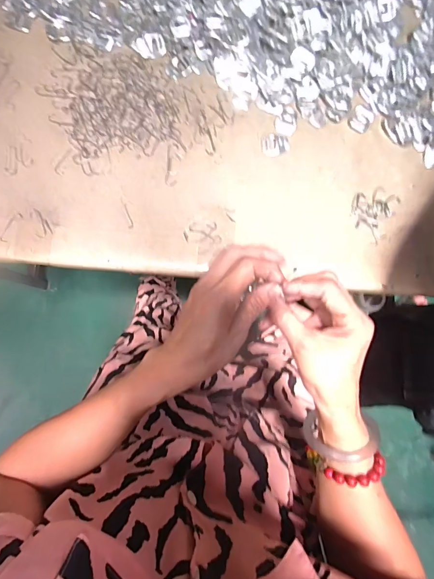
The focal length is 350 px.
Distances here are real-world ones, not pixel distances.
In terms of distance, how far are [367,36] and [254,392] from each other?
566 millimetres

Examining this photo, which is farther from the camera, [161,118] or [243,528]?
[161,118]

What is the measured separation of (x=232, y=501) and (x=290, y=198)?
37.3 cm

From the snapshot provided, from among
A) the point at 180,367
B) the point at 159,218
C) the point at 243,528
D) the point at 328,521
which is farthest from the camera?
the point at 159,218

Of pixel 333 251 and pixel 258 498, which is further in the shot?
pixel 333 251

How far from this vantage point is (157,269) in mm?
457

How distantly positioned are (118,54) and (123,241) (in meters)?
0.285

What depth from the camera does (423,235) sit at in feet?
1.668

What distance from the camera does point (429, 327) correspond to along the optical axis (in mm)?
515

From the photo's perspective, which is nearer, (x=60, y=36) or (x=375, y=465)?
(x=375, y=465)

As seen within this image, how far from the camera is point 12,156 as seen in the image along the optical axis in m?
0.445

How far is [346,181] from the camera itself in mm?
502

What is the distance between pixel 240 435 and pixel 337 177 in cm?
36.9

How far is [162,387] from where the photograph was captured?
0.289 metres

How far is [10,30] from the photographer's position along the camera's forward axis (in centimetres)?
46.1

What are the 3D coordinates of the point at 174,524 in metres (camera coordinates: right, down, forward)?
(-0.036, 0.187, 0.289)

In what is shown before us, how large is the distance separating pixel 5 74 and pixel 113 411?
1.623 feet

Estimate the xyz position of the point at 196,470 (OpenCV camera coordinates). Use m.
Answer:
(-0.023, 0.179, 0.359)

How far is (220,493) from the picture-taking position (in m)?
0.361

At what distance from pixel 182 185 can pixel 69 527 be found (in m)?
0.392

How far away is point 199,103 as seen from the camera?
1.599 ft

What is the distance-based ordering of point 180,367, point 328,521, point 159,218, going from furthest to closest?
point 159,218 > point 328,521 > point 180,367

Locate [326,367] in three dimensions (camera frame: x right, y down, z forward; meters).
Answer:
(0.087, 0.062, 0.295)
